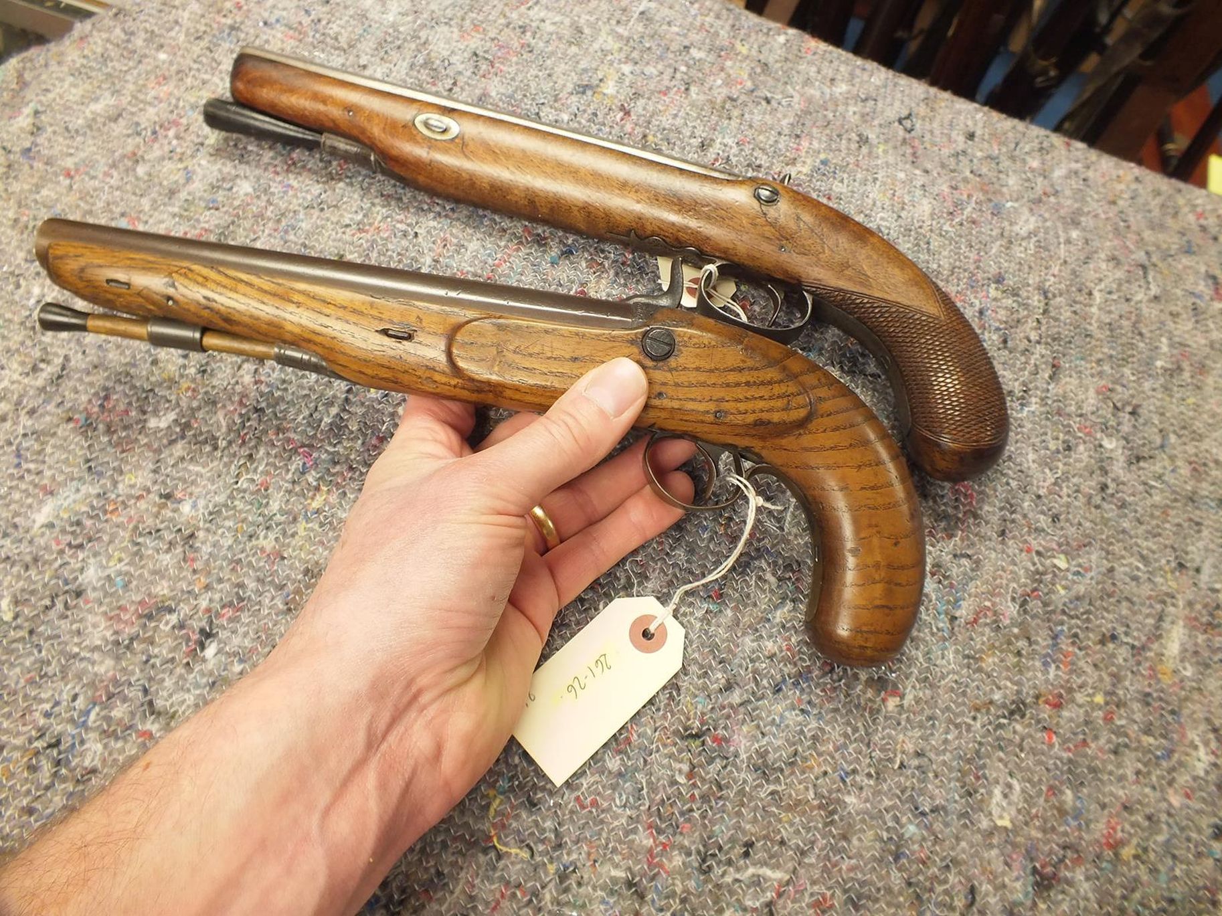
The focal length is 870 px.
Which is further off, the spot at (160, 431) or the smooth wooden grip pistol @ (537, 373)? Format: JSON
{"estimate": "spot at (160, 431)"}
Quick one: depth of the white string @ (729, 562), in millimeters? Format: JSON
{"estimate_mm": 334}
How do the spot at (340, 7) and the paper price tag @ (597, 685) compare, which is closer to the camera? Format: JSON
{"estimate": "paper price tag @ (597, 685)"}
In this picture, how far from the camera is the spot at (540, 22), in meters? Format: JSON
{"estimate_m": 0.430}
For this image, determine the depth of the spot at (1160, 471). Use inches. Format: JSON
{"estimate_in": 14.7}
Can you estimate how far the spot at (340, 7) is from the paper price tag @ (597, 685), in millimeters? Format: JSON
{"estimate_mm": 346}
